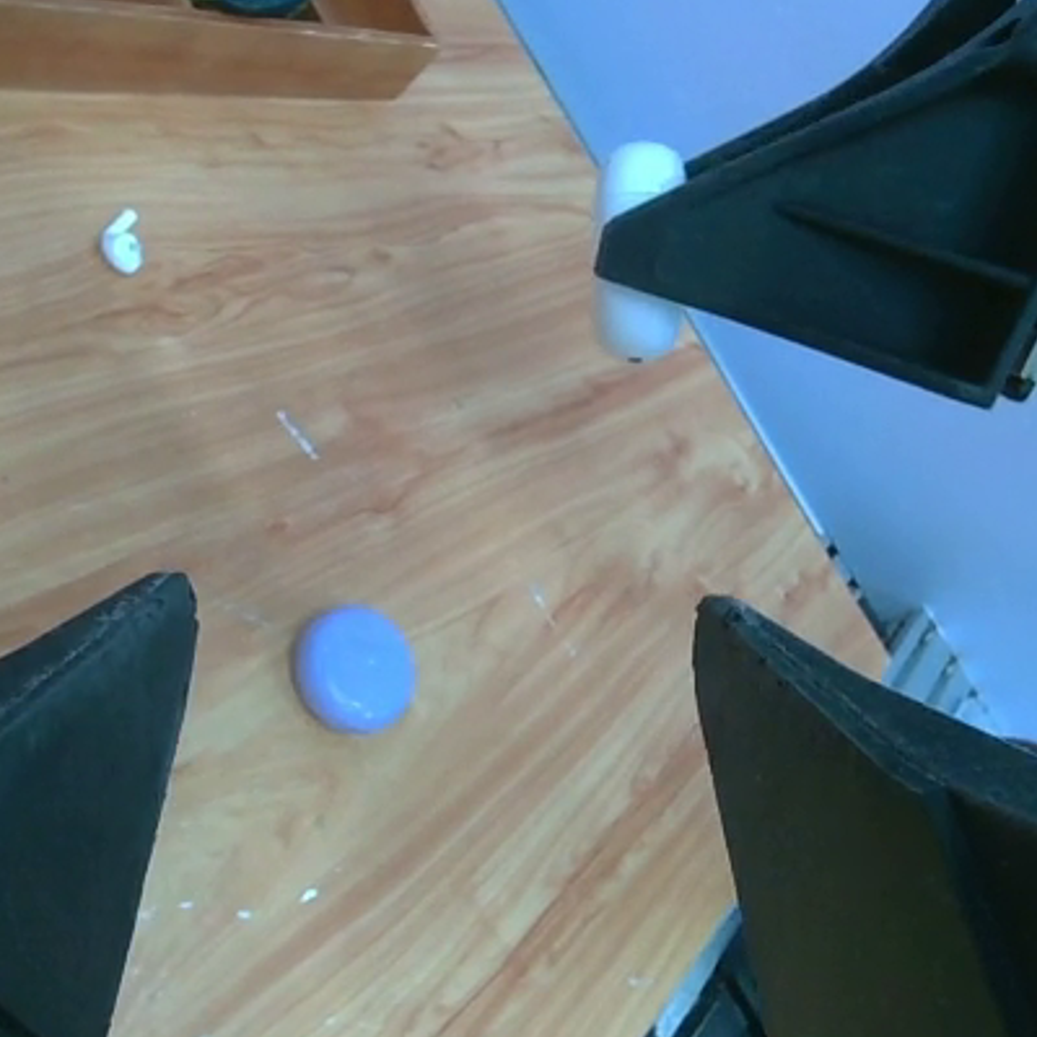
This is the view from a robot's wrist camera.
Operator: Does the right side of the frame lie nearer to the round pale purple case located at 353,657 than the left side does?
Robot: no
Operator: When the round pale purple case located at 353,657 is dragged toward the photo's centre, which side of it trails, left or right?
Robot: left
